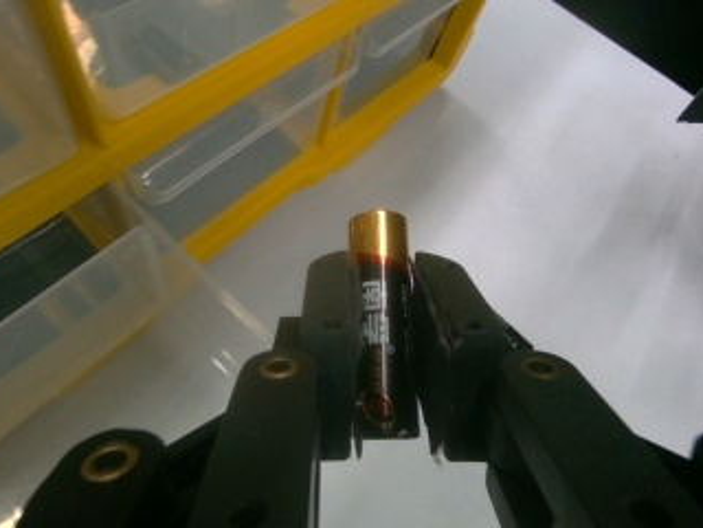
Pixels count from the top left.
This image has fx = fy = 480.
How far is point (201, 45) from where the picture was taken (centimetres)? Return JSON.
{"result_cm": 15.5}
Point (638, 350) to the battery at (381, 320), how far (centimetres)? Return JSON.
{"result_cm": 27.8}
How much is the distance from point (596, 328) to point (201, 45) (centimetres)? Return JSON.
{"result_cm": 27.6}
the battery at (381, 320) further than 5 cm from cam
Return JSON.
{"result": true}
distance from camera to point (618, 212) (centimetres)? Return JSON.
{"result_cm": 35.0}
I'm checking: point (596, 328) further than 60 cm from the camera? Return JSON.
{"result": false}
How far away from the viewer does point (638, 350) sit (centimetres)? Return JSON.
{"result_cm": 30.4}
